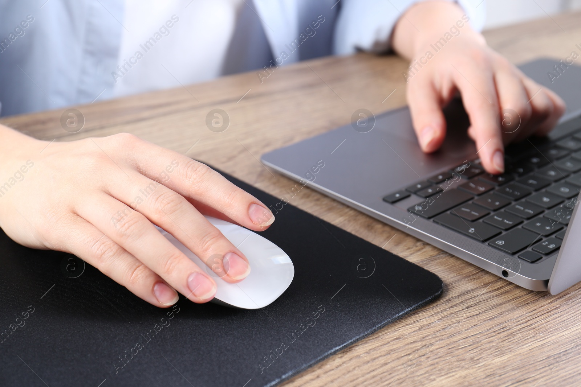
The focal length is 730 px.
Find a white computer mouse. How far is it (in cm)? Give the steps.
Position in the image: (261, 264)
Endpoints: (158, 228), (285, 289)
Apparent size = √((285 - 158)² + (289 - 228)²) = 141 px
Actual size ≈ 7.2 cm
Depth = focal length × actual size / apparent size = 730 × 7.2 / 141 = 37.3 cm
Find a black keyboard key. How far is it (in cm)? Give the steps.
Position in the image: (467, 227)
Endpoints: (434, 217), (497, 234)
Apparent size = √((497 - 434)² + (234 - 217)²) = 65 px
Actual size ≈ 3.6 cm
Depth = focal length × actual size / apparent size = 730 × 3.6 / 65 = 40.4 cm
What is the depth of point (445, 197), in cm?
43.6
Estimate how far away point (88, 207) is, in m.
0.390
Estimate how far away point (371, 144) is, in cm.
52.9
